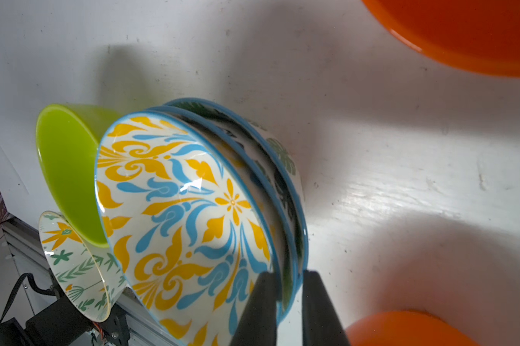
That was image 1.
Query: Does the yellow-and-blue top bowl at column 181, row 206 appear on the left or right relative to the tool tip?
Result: Left
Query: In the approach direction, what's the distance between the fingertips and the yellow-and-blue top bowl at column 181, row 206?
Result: 2.6 inches
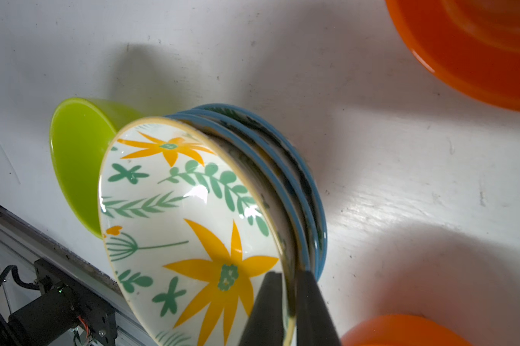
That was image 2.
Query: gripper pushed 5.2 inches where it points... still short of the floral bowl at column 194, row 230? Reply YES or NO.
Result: NO
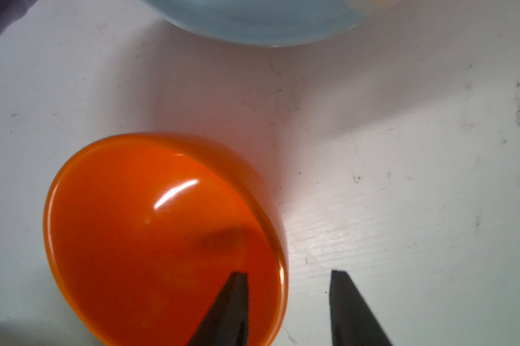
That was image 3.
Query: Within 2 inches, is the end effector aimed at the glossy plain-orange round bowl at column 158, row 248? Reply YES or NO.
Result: NO
